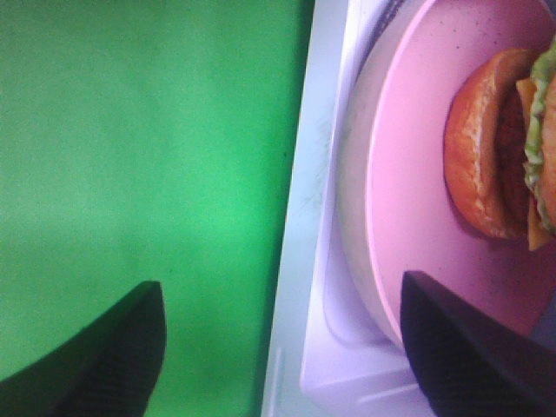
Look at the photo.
lateral gap from the jaws to the pink plate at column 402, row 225 (cm; use signs: + is right) = +6.5
the pink plate approach depth from the jaw tips (cm) = 9.7
